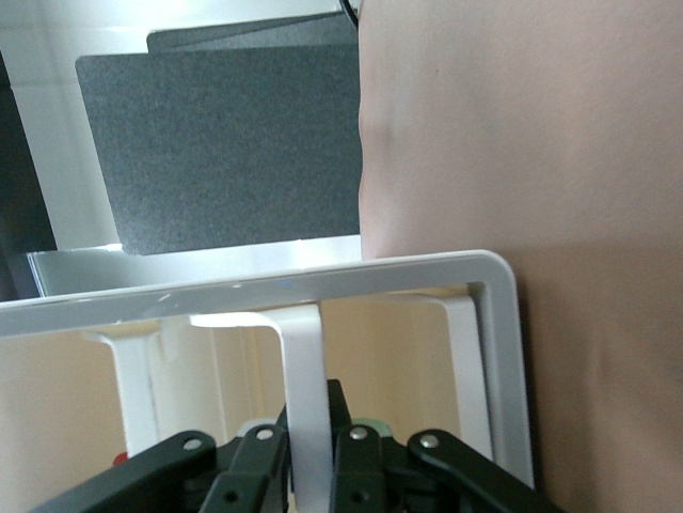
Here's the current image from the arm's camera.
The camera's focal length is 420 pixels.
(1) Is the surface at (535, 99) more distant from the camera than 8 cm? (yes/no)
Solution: Yes.
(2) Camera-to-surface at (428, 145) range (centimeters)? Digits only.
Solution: 27.6
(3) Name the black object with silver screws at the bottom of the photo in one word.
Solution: Gripper
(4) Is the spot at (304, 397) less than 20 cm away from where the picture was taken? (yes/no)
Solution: Yes.
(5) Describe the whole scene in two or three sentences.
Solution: Black jaws with silver screws reach up from the bottom edge, around a white curved strip that hangs from a pale, rounded frame with a beige interior. Dark grey, felt-like flat pieces lie on a shiny, light surface at the upper left. A smooth, pinkish-brown surface fills the right side.
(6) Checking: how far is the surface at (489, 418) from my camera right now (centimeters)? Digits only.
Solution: 17.5
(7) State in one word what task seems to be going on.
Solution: Grasping
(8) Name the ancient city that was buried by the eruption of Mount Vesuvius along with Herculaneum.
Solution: Pompeii was buried along with Herculaneum when Mount Vesuvius erupted in AD 79.
